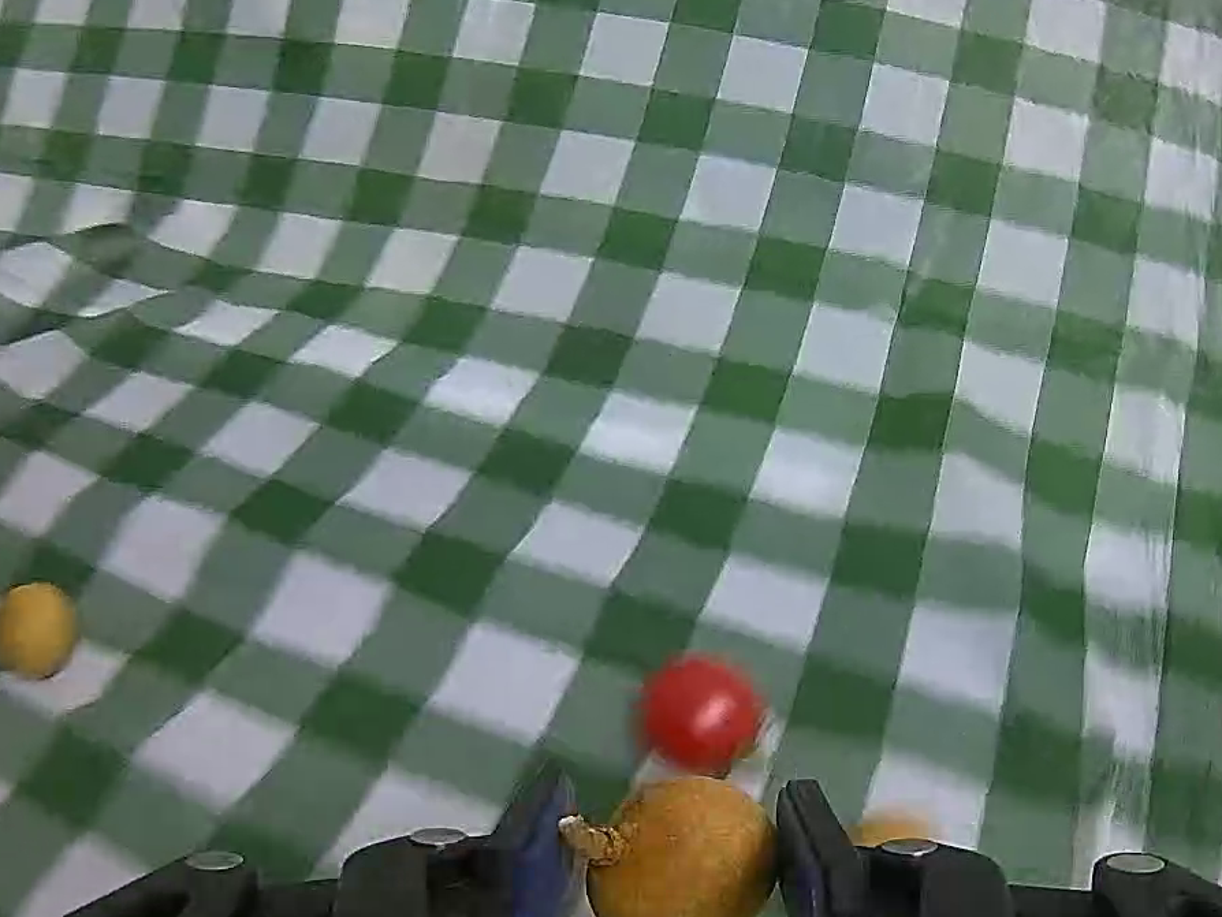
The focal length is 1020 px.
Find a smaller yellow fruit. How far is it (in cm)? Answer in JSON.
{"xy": [30, 625], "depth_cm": 25.2}
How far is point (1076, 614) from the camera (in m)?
0.311
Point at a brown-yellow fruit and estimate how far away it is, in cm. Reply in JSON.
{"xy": [681, 887], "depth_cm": 12.4}
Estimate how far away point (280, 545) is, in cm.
30.3
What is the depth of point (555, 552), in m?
0.316
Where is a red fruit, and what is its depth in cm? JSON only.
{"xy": [700, 708], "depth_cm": 25.7}
